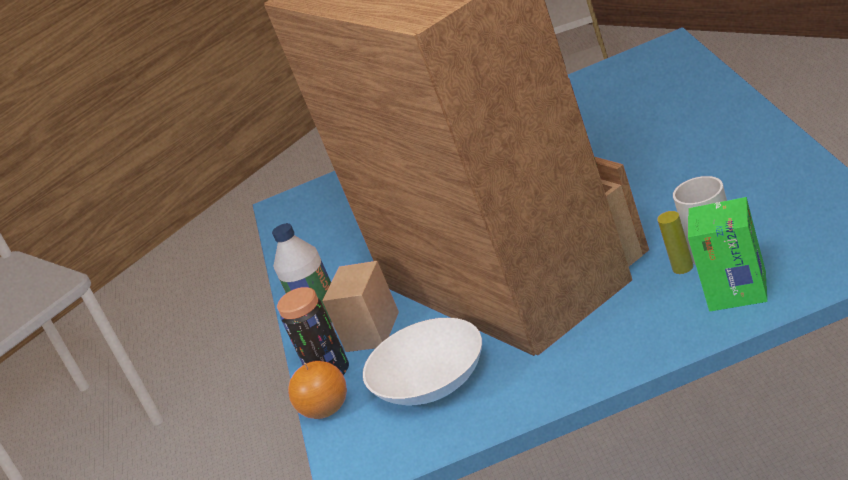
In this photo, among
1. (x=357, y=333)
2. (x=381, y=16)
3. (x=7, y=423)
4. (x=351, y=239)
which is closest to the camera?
(x=381, y=16)

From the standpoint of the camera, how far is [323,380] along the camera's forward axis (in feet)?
6.033

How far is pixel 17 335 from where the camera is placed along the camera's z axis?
3278mm

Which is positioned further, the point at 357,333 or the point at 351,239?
the point at 351,239

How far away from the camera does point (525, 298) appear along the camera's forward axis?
1795 mm

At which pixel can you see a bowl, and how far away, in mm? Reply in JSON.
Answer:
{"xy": [423, 361], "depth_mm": 1901}

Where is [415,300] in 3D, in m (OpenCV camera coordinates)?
(-0.013, 0.089, 2.044)

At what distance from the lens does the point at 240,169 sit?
466.3 centimetres

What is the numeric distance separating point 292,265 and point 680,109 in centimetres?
70.9

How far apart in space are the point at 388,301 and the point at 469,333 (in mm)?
179

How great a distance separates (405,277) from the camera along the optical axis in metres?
2.024

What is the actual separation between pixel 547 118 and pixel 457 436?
415 millimetres

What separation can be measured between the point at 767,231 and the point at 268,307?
2225 mm

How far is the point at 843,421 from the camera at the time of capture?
277.0 centimetres

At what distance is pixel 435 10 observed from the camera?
1646mm

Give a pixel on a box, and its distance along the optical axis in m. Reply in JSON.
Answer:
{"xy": [361, 306], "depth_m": 1.937}

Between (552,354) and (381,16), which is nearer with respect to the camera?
(381,16)

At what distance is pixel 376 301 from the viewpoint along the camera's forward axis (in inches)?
77.46

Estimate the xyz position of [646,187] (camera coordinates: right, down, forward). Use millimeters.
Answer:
(336, -79, 2096)
